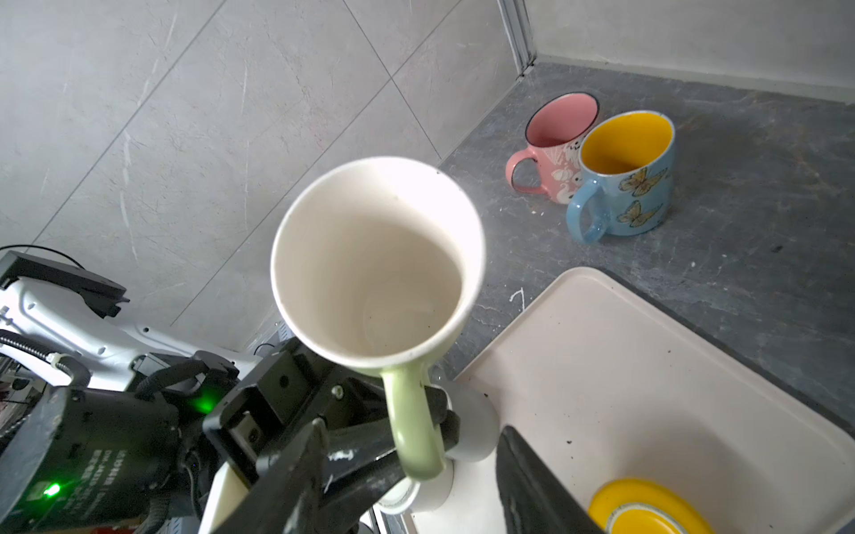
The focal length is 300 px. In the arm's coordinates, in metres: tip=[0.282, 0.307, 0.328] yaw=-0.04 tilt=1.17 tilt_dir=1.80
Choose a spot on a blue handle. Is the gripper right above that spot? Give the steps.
Blue handle: at (589, 193)
Where the gripper would land: (412, 440)
Offset right in the picture ≈ 0.112 m
Offset up in the picture ≈ 0.242 m
Picture right, in the arm's axes = (cos(yaw), sin(yaw)) = (cos(-0.04), sin(-0.04)) = (0.999, -0.040)
Picture up, in the arm's axes = (-sin(yaw), cos(yaw)) = (0.040, 0.999)
Move = offset right × picture right + offset up × picture up = 0.112 × (0.999, -0.040) + 0.242 × (0.040, 0.999) = (0.122, 0.237) m
Target = tip + move = (0.282, 0.307) + (0.122, 0.237) = (0.404, 0.544) m
Distance to move = √(0.122² + 0.237²) = 0.267 m
Lined up (within 0.02 m)? 0.267 ≥ 0.02, so no
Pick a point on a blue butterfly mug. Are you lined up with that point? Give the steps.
Blue butterfly mug: at (628, 149)
Where the gripper would land: (412, 440)
Offset right in the picture ≈ 0.173 m
Offset up in the picture ≈ 0.303 m
Picture right, in the arm's axes = (cos(yaw), sin(yaw)) = (cos(-0.04), sin(-0.04)) = (0.999, -0.040)
Picture up, in the arm's axes = (-sin(yaw), cos(yaw)) = (0.040, 0.999)
Move = offset right × picture right + offset up × picture up = 0.173 × (0.999, -0.040) + 0.303 × (0.040, 0.999) = (0.185, 0.296) m
Target = tip + move = (0.282, 0.307) + (0.185, 0.296) = (0.467, 0.603) m
Distance to move = √(0.185² + 0.296²) = 0.349 m
Lined up (within 0.02 m)? 0.349 ≥ 0.02, so no
